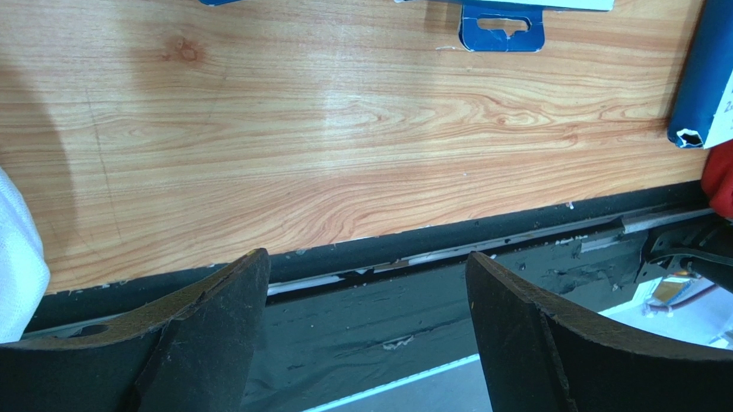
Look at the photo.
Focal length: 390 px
Between the black rail at [412, 304] and the surface at [350, 269], what's the distance? Measure in inches.
2.5

Which is nearer in depth, the surface at [430, 12] or the surface at [564, 286]?
surface at [430, 12]

Quick one: the black rail at [412, 304] or the surface at [602, 379], which is farther out from the camera?
black rail at [412, 304]

Give the depth of the surface at [350, 269] relative to the camera. Measure in inches.
10.9

Is the surface at [348, 166] at less than 4 in from the camera? Yes or no?
No.

What's the z-distance of the surface at [37, 91] from the camera? Measure in inches.
6.1

